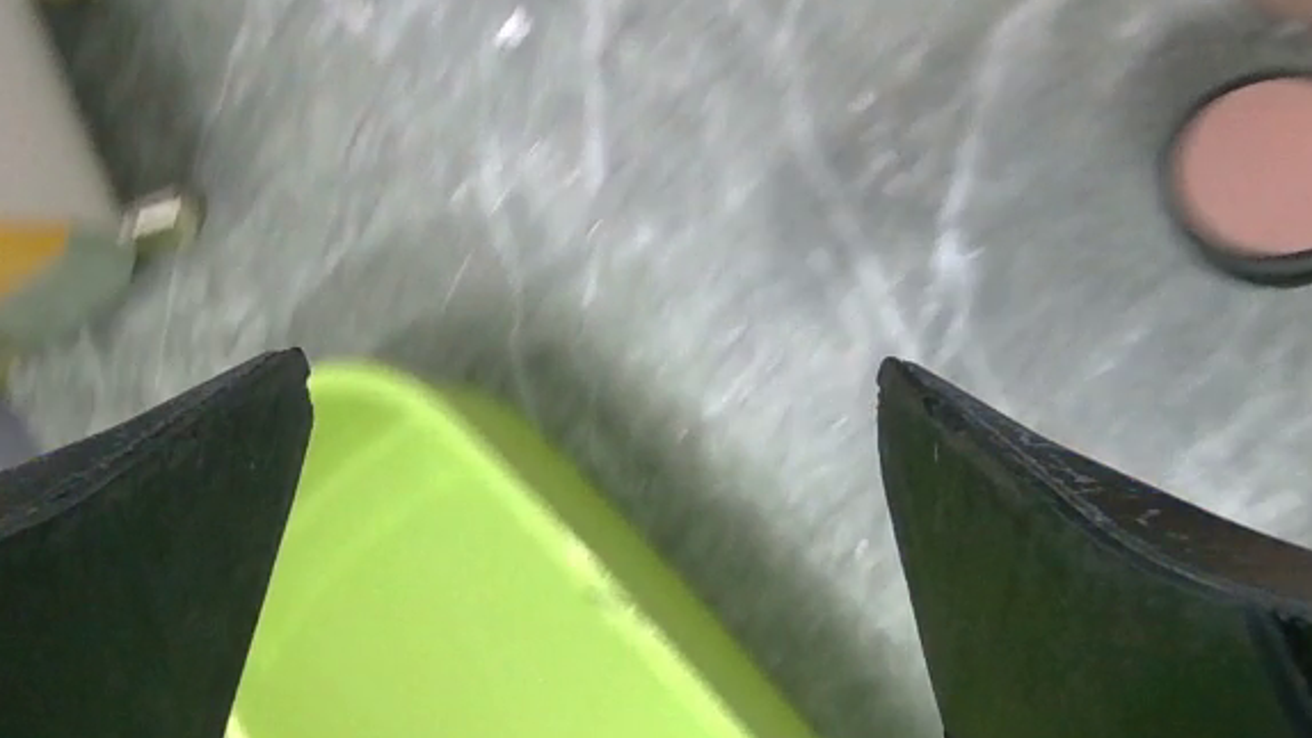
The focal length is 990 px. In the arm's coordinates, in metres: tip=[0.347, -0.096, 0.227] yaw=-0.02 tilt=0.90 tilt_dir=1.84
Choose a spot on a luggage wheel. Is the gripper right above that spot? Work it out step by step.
Luggage wheel: at (1285, 170)
Spot straight below the gripper: (818, 291)
Error right in the image ≈ 0.128 m
Error up in the image ≈ 0.040 m
Image right, in the arm's axes = (cos(yaw), sin(yaw)) = (cos(-0.02), sin(-0.02)) = (1.000, -0.020)
Image up, in the arm's axes = (-sin(yaw), cos(yaw)) = (0.020, 1.000)
Move = error right * image right + error up * image up = 0.128 * (1.000, -0.020) + 0.040 * (0.020, 1.000) = (0.129, 0.037) m
Goal = tip + move = (0.347, -0.096) + (0.129, 0.037) = (0.476, -0.059) m
Length of the move = sqrt(0.129^2 + 0.037^2) = 0.134 m
Lined up (within 0.02 m)? 0.134 >= 0.02, so no
